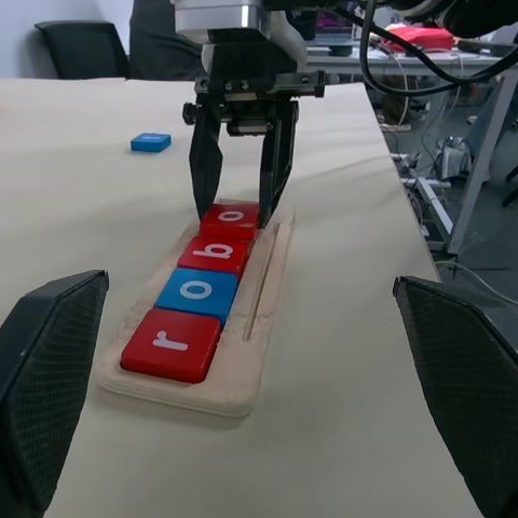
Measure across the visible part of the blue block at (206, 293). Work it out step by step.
Real size: about 3.2 cm
Endpoints: (167, 282), (232, 301)
Size in pixels = sqrt((232 - 167)^2 + (301 - 282)^2) = 68 px
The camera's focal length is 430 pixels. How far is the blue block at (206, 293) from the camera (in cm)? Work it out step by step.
Depth = focal length * real size / size in pixels = 430 * 3.2 / 68 = 20.2 cm
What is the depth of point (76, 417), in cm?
8.1
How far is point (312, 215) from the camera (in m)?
0.28
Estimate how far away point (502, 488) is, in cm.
6.4
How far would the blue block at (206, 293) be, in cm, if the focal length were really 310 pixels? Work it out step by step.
Depth = focal length * real size / size in pixels = 310 * 3.2 / 68 = 14.6 cm
